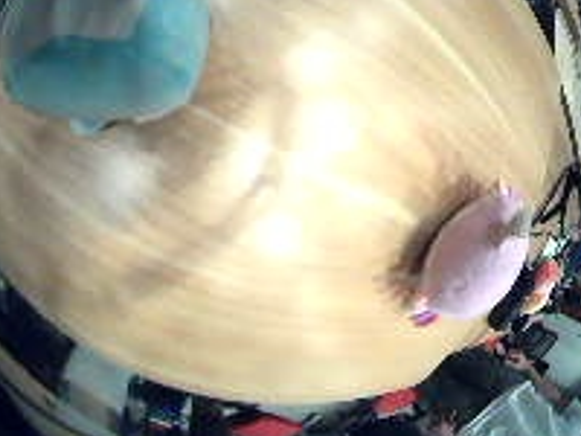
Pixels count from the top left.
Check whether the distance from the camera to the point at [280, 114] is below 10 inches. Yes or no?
Yes

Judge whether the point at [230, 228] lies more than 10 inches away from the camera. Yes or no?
No

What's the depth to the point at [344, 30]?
4 inches

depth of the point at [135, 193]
5 inches

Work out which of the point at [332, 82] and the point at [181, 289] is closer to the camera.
The point at [332, 82]

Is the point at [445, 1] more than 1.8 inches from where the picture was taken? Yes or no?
Yes

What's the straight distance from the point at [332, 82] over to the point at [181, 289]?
8 inches

